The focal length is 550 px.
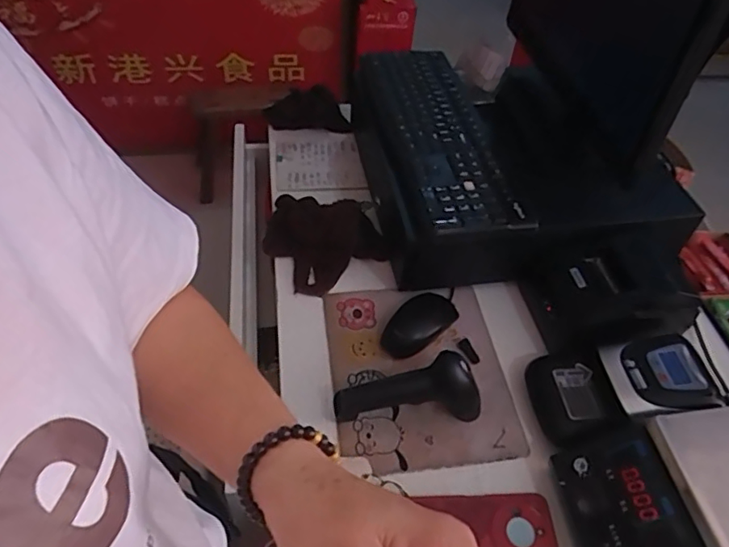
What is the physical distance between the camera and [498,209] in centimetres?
68.1

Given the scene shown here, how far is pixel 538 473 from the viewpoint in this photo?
1.947 feet

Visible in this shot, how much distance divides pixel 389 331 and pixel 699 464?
350 mm

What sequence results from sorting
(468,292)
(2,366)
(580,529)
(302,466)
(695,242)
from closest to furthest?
(2,366)
(302,466)
(580,529)
(468,292)
(695,242)

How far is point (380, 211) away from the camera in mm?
813

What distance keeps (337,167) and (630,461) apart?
0.62 metres

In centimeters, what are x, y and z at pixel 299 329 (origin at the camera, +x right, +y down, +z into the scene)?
(-8.4, 7.2, 72.0)

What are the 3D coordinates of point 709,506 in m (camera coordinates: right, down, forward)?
(0.299, 0.201, 0.470)

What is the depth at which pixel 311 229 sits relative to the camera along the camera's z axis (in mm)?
799

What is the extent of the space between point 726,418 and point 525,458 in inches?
7.90

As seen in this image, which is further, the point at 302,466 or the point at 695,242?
the point at 695,242

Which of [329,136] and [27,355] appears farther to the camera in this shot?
[329,136]

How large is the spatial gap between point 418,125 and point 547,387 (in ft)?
1.30

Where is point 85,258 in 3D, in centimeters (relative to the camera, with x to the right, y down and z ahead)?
(-11.4, -0.6, 23.1)

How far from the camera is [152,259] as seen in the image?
1.053ft

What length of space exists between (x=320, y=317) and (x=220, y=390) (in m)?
0.42

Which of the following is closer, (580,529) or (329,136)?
(580,529)

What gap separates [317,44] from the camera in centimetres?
188.6

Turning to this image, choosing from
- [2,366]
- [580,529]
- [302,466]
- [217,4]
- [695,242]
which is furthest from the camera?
[217,4]

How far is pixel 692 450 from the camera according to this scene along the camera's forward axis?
49.5 cm

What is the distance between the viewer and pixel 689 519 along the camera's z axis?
47.5cm

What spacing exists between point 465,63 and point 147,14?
4.565 feet

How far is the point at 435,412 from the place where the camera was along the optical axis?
64.1 cm
